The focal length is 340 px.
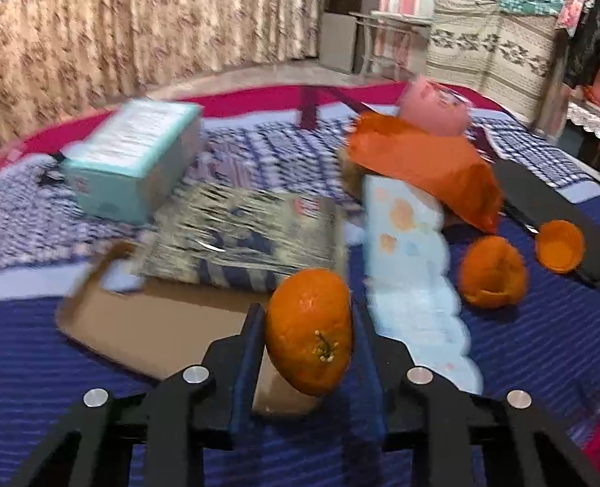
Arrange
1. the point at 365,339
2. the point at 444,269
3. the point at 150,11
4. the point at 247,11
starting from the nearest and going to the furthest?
1. the point at 365,339
2. the point at 444,269
3. the point at 150,11
4. the point at 247,11

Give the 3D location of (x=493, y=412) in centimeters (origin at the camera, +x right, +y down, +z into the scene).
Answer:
(4.5, 4.0, 6.2)

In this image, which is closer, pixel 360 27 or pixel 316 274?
pixel 316 274

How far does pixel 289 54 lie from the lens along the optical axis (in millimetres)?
2540

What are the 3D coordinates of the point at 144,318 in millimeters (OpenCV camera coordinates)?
(-83, 41, 164)

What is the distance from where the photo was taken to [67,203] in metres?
0.22

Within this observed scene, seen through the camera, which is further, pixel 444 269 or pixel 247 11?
pixel 247 11

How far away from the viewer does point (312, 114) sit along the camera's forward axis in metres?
0.34

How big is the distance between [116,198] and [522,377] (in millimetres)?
269

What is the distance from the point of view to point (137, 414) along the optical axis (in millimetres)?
63

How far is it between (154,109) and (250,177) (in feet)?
0.34

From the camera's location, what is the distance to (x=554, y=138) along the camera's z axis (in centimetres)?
159.2

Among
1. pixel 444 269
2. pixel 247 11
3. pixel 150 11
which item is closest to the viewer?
pixel 444 269

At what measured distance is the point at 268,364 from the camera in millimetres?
149

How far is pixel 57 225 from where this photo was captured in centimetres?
20.2

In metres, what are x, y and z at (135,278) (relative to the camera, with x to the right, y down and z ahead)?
(-0.097, 0.022, 0.182)

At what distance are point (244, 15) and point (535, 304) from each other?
2661 millimetres

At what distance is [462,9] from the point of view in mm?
1443

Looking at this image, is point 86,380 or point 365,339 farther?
point 86,380

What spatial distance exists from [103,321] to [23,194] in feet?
0.59

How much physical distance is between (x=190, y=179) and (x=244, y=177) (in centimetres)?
4.4

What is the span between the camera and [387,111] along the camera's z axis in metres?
0.35

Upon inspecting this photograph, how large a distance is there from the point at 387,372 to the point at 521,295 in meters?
0.14
